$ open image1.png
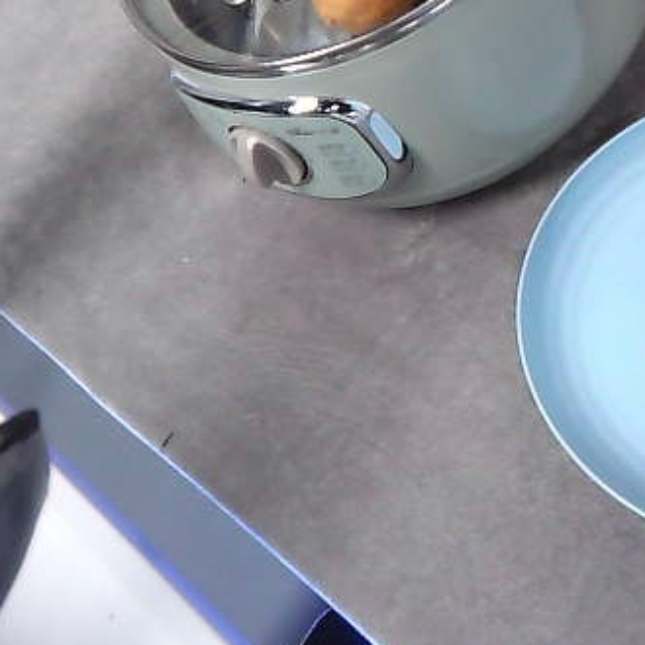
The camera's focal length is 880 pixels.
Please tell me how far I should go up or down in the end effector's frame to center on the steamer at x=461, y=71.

16mm up.

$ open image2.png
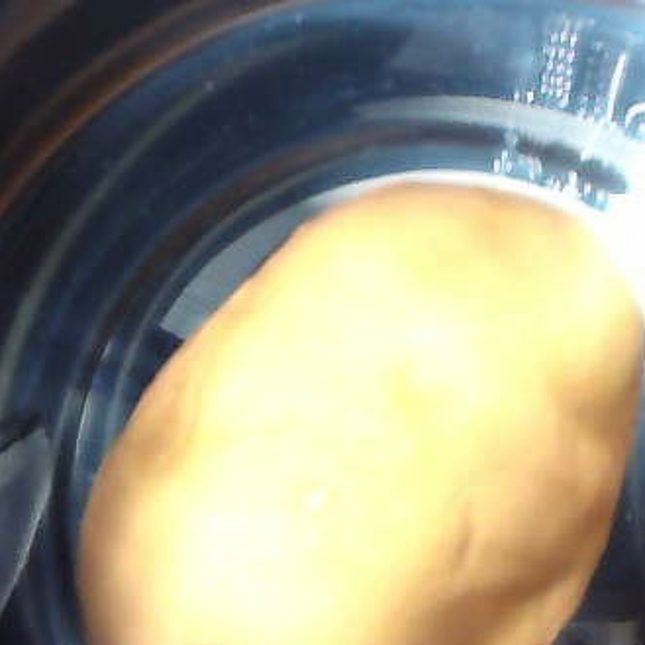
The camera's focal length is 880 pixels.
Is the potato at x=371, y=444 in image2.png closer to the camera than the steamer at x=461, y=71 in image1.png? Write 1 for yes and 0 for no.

1

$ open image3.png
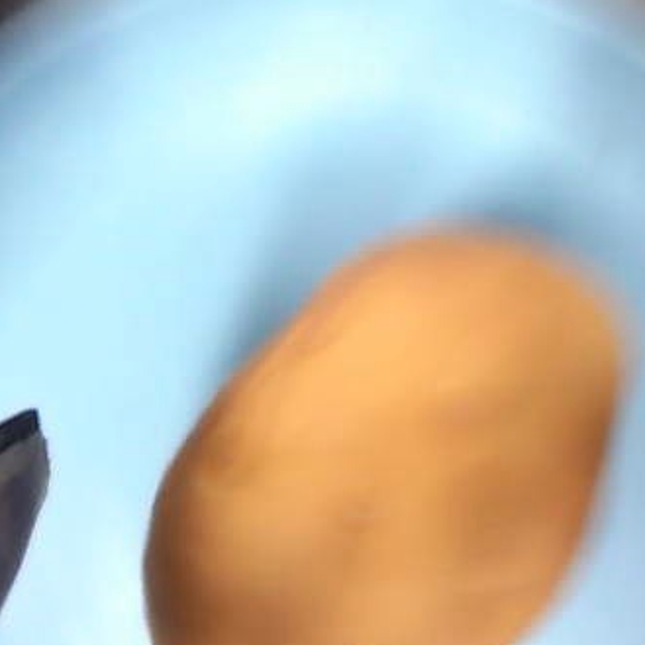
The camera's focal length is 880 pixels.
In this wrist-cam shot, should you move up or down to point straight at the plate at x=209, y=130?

Up.

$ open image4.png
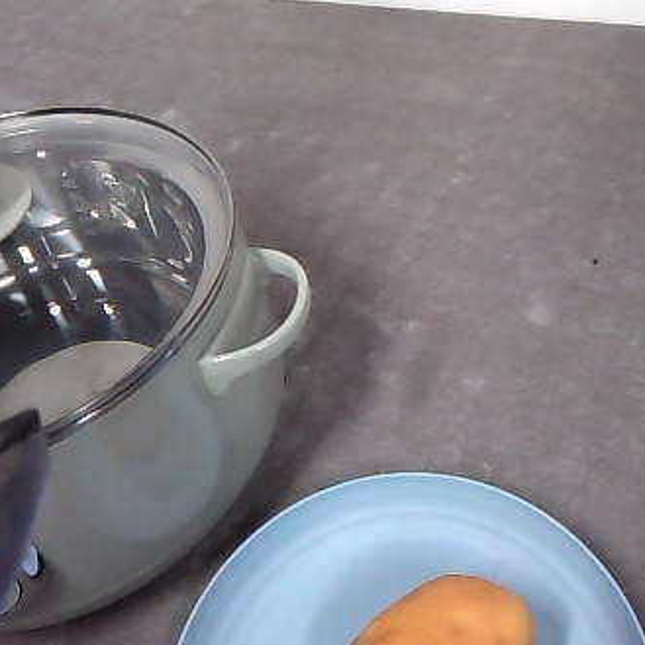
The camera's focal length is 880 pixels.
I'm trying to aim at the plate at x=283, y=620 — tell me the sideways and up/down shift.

34mm to the left, then 226mm down.

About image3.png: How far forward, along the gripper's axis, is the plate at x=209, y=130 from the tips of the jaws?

64mm.

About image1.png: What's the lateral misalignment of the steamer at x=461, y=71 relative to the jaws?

42mm to the right.

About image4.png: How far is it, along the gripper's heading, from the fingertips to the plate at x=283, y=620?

203mm.

